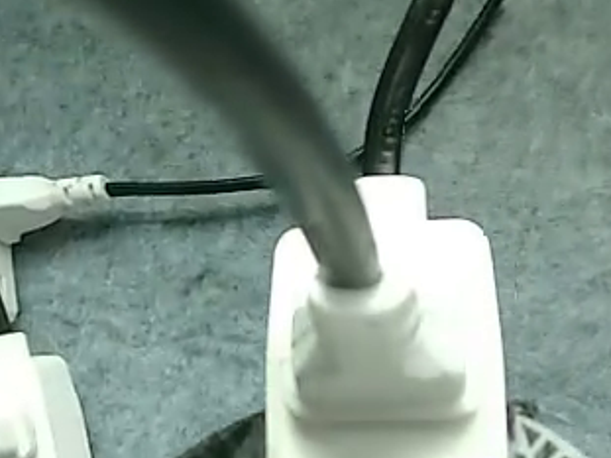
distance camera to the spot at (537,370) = 8.2 in
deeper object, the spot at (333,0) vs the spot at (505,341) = the spot at (333,0)
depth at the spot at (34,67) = 11.0 in
